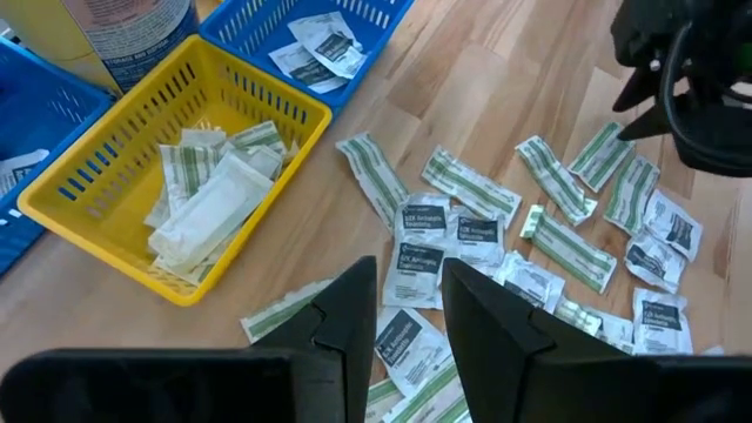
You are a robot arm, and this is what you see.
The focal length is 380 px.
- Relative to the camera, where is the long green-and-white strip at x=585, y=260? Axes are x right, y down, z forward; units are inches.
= (6.9, 1.5, 12.5)
